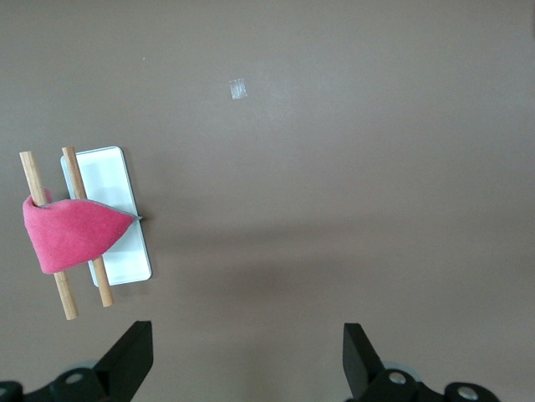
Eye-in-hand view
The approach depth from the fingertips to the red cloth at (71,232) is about 28.1cm.
